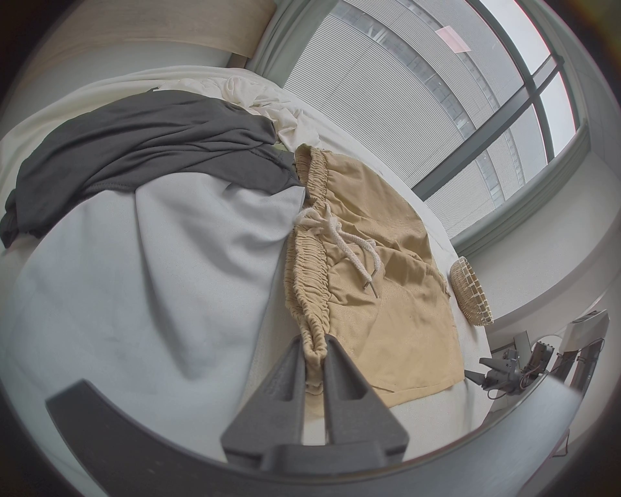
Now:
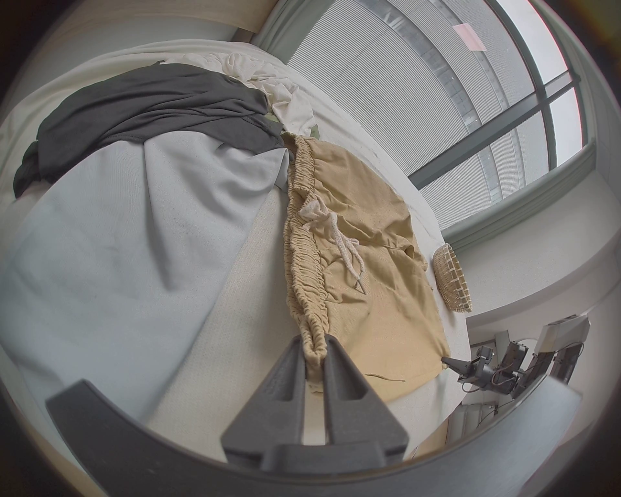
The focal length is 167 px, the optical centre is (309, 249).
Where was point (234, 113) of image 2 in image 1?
[241, 145]
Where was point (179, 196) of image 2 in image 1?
[185, 263]
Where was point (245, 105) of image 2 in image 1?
[251, 135]
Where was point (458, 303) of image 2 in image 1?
[480, 317]
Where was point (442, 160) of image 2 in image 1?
[443, 169]
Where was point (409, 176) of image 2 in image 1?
[412, 188]
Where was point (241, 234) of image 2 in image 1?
[263, 295]
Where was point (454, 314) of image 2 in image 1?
[476, 328]
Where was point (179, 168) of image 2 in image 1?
[180, 223]
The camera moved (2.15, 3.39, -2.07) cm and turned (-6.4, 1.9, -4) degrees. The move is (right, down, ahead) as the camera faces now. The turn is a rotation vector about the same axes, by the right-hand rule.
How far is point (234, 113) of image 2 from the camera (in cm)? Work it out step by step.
Same point in image 1: (241, 145)
Lens distortion: too large to triangulate
Depth by eye ≈ 15.1 cm
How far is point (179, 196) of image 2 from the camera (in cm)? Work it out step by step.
Same point in image 1: (185, 263)
Lens distortion: too large to triangulate
Depth by eye ≈ 10.6 cm
